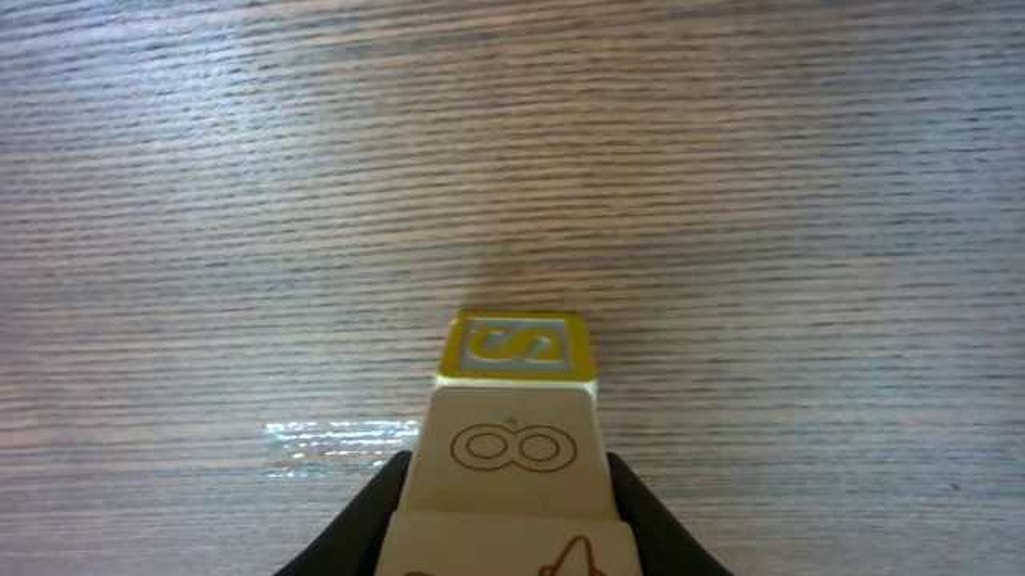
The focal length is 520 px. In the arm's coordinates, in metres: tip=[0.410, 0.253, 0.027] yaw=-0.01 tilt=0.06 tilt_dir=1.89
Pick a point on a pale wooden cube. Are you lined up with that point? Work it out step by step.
Pale wooden cube: at (439, 543)
Spot straight below the gripper: (511, 371)
Offset right in the picture ≈ -0.008 m
Offset up in the picture ≈ 0.014 m, after correcting for the viewing angle (in raw pixels, the point is below the landing spot)
Picture right, in the arm's axes = (cos(yaw), sin(yaw)) = (cos(-0.01), sin(-0.01)) = (1.000, -0.010)
Picture up, in the arm's axes = (-sin(yaw), cos(yaw)) = (0.010, 1.000)
Move = offset right × picture right + offset up × picture up = -0.008 × (1.000, -0.010) + 0.014 × (0.010, 1.000) = (-0.008, 0.014) m
New position = tip + move = (0.410, 0.253) + (-0.008, 0.014) = (0.402, 0.267) m
Distance to move = √((-0.008)² + 0.014²) = 0.016 m
Lined up (within 0.02 m)? 0.016 < 0.02, so yes
